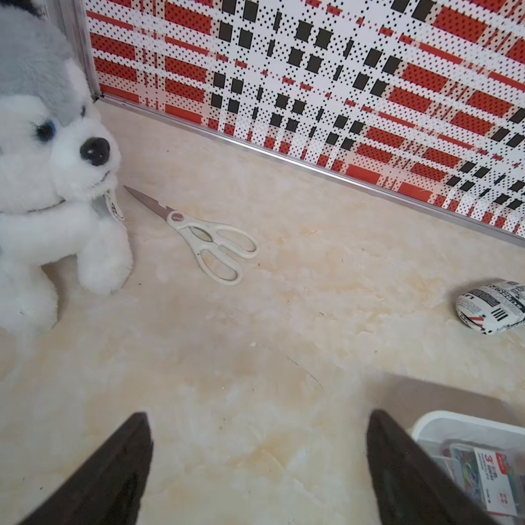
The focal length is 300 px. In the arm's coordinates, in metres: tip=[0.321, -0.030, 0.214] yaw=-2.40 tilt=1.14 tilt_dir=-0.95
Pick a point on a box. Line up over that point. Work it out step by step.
Box: pixel (514, 432)
Where the gripper would land: (195, 472)
Gap right in the picture: about 0.293 m
Gap up in the picture: about 0.030 m
Picture right, in the arm's axes = (cos(yaw), sin(yaw)) = (cos(-2.40), sin(-2.40)) = (-0.737, -0.675)
Picture up, in the arm's axes = (-sin(yaw), cos(yaw)) = (0.675, -0.737)
Move = gap right * picture right + gap up * picture up = 0.293 * (-0.737, -0.675) + 0.030 * (0.675, -0.737) = (-0.196, -0.220) m
Goal = tip + move = (0.321, -0.030) + (-0.196, -0.220) = (0.125, -0.250) m
Distance to move = sqrt((-0.196)^2 + (-0.220)^2) = 0.295 m
Already lined up (within 0.02 m)? 0.295 >= 0.02, so no
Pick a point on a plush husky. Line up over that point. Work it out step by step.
Plush husky: pixel (15, 137)
Where the gripper would land: (195, 472)
Gap right in the picture: about -0.135 m
Gap up in the picture: about 0.133 m
Picture right, in the arm's axes = (cos(yaw), sin(yaw)) = (cos(-2.40), sin(-2.40)) = (-0.737, -0.675)
Picture up, in the arm's axes = (-sin(yaw), cos(yaw)) = (0.675, -0.737)
Move = gap right * picture right + gap up * picture up = -0.135 * (-0.737, -0.675) + 0.133 * (0.675, -0.737) = (0.189, -0.007) m
Goal = tip + move = (0.321, -0.030) + (0.189, -0.007) = (0.510, -0.037) m
Distance to move = sqrt(0.189^2 + (-0.007)^2) = 0.189 m
Already lined up (within 0.02 m)? 0.189 >= 0.02, so no
